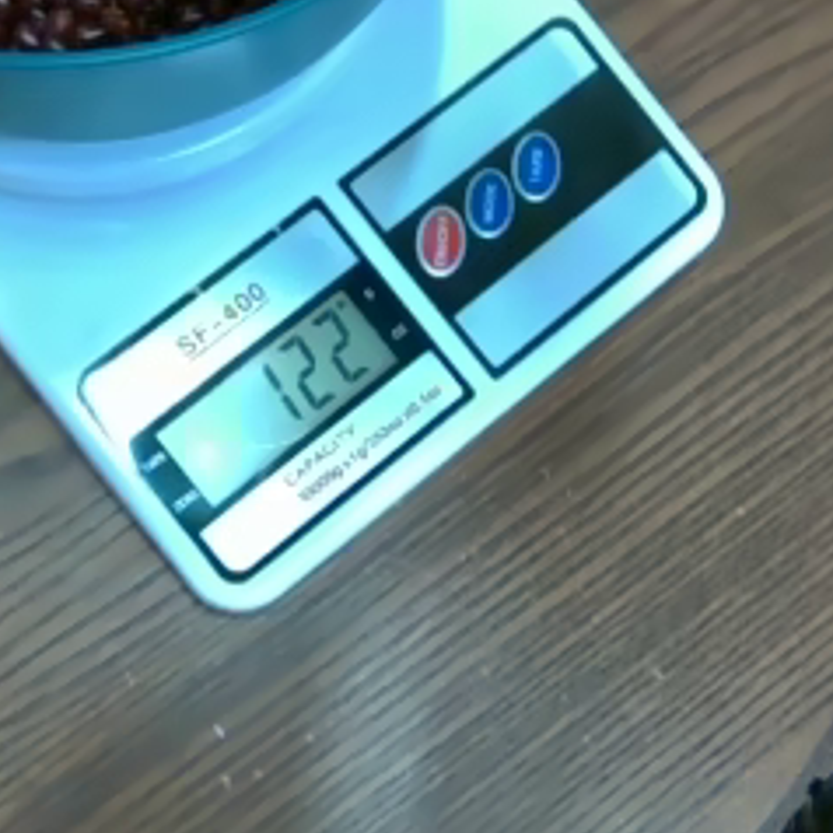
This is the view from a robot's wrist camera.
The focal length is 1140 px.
Prompt: How wide do my fingers need to spread to hold the display near 316,365?
Response: 2.1 cm.

Prompt: Okay, and how long is the display near 316,365?
Response: 5.1 cm.

